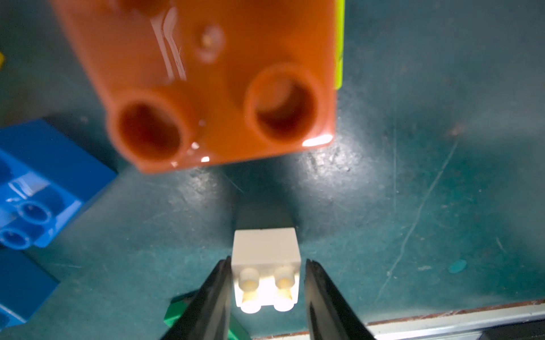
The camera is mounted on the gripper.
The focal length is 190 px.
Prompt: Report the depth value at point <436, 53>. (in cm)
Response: 6.7 cm

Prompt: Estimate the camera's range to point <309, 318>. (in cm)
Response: 9.3 cm

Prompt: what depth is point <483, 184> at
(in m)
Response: 0.092 m

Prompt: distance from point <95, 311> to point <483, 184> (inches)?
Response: 9.1 in

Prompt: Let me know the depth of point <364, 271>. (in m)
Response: 0.117 m

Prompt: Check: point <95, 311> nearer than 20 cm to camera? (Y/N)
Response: Y

